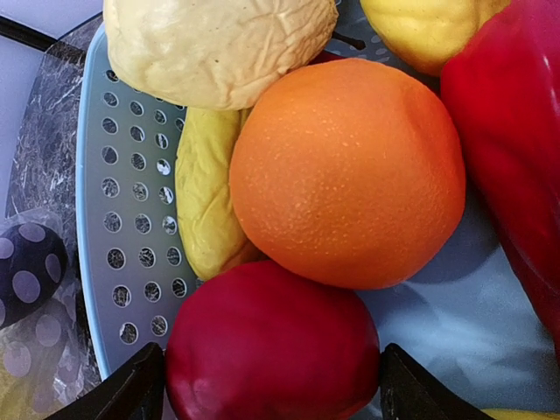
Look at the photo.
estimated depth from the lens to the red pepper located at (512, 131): 5.6 cm
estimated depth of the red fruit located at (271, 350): 7.7 cm
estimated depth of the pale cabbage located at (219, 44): 7.0 cm
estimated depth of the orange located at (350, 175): 6.9 cm
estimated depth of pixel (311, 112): 7.2 cm
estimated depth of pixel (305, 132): 7.2 cm
